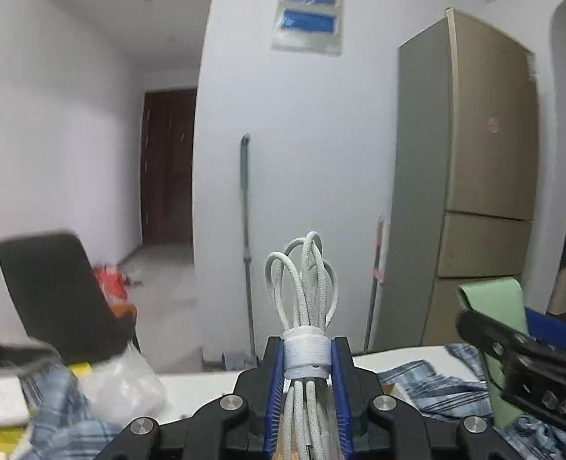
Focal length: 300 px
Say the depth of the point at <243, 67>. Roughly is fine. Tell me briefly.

Depth: 1221 millimeters.

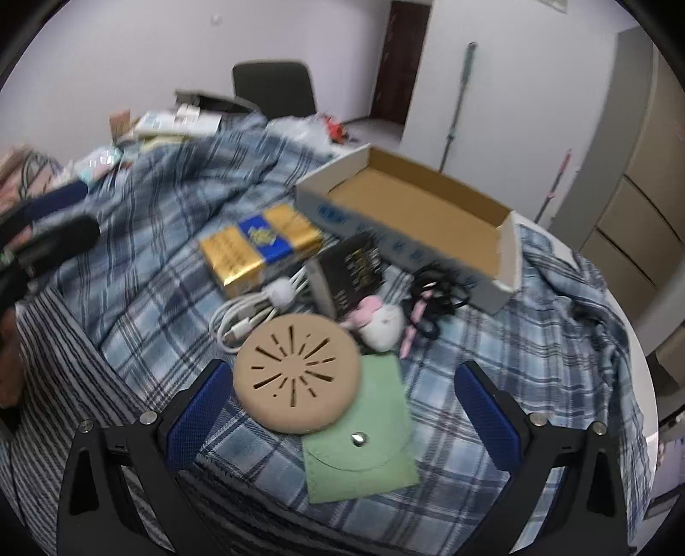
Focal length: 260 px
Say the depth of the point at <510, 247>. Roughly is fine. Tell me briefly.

Depth: 262 millimeters.

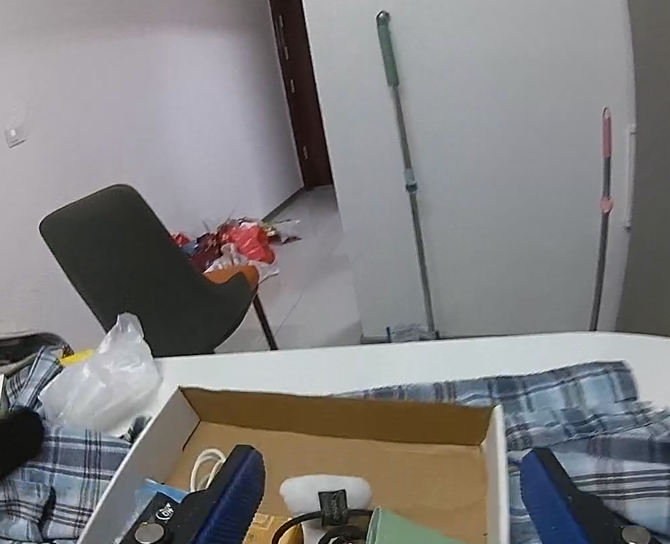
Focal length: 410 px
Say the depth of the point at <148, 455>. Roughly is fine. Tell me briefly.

Depth: 252 millimeters.

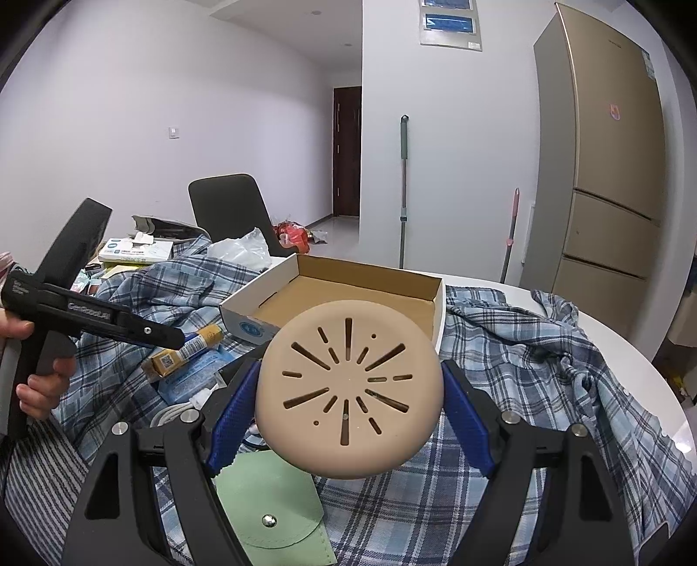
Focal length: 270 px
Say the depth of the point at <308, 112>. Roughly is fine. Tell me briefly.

Depth: 2920 millimeters.

